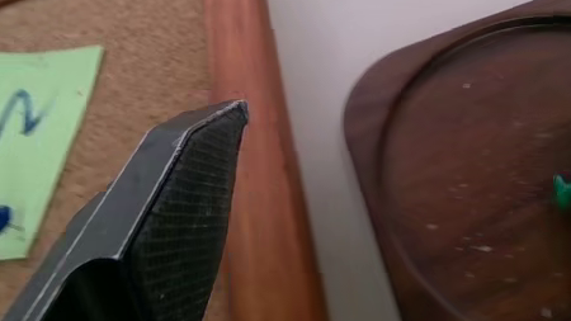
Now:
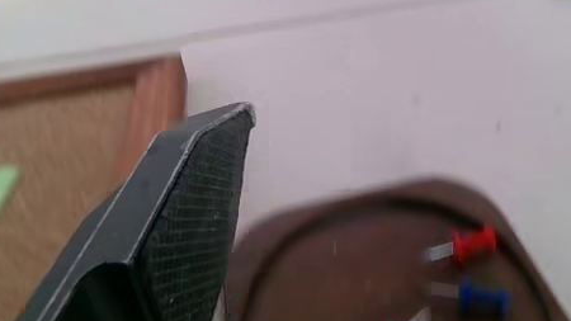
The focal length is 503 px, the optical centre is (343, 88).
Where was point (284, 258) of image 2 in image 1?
[411, 103]
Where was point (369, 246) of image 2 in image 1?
[512, 79]
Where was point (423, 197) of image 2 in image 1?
[570, 13]
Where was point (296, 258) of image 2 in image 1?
[425, 101]
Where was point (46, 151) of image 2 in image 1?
[123, 23]
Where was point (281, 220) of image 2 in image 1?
[398, 61]
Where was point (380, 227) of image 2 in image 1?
[520, 55]
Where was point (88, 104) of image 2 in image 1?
out of view
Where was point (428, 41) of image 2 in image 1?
out of view
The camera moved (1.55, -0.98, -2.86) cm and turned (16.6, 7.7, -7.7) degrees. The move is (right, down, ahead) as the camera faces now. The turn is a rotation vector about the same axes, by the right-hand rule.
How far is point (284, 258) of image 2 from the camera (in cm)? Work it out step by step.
Same point in image 1: (411, 103)
Lens distortion: small
With the camera's turn undone = (411, 103) rotated by (-16.6, -7.7, 7.7) degrees = (332, 258)
Disparity in x = 332 - 284 = 48 px
Pixels from centre = 332 - 343 = -11 px
Depth = (focal length * move right - pixels from centre * move ahead) / disparity = (503 * 1.55 - (-11) * (-2.86)) / 48 = (779.65 - 31.46) / 48 = 748.19 / 48 = 15.6 cm
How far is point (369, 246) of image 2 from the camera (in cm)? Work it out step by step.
Same point in image 1: (512, 79)
Lens distortion: small
With the camera's turn undone = (512, 79) rotated by (-16.6, -7.7, 7.7) degrees = (435, 244)
Disparity in x = 435 - 369 = 66 px
Pixels from centre = 435 - 343 = 92 px
Depth = (focal length * move right - pixels from centre * move ahead) / disparity = (503 * 1.55 - 92 * (-2.86)) / 66 = (779.65 - (-263.12)) / 66 = 1042.77 / 66 = 15.8 cm
